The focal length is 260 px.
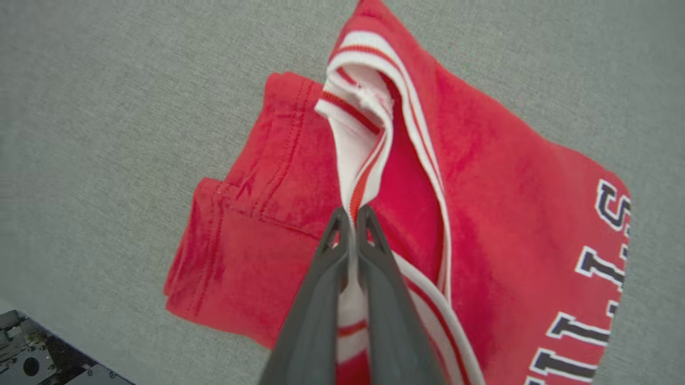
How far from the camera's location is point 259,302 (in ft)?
0.515

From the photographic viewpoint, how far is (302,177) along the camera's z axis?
0.160m

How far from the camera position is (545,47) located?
0.616ft

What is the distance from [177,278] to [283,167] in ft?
0.301

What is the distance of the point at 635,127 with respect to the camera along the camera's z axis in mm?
182

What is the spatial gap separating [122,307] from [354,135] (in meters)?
0.184

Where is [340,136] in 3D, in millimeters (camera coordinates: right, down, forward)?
(-1, -22, 105)

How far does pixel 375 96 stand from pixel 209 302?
0.494 ft

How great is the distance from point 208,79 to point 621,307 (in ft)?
1.016

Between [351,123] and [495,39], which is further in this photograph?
[495,39]

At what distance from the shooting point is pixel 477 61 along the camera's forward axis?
181 mm

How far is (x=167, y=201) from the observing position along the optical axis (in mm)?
165

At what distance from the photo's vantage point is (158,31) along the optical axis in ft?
0.579

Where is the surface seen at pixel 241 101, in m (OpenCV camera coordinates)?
(-0.065, -0.058, 0.170)

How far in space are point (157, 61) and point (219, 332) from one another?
0.598ft

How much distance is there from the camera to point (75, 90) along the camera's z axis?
0.172m

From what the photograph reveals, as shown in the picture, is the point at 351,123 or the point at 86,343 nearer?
the point at 351,123

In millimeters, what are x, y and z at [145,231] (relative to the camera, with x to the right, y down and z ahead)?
(-124, 25, 164)

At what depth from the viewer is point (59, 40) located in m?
0.176

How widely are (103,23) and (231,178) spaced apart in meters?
0.153
